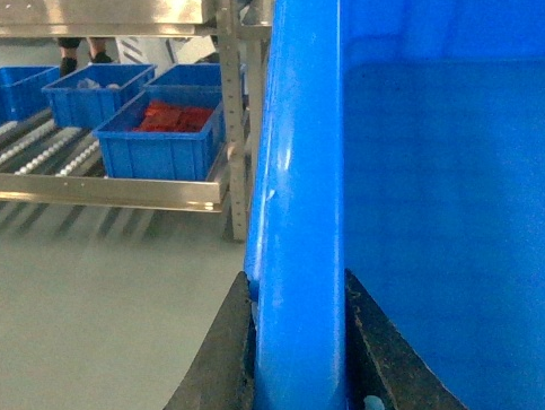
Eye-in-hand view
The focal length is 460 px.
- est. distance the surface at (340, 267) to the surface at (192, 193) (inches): 52.7
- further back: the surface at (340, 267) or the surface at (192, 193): surface at (192, 193)
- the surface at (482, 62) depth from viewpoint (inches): 11.9
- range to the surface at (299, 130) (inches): 3.9
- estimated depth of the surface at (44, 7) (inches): 43.1
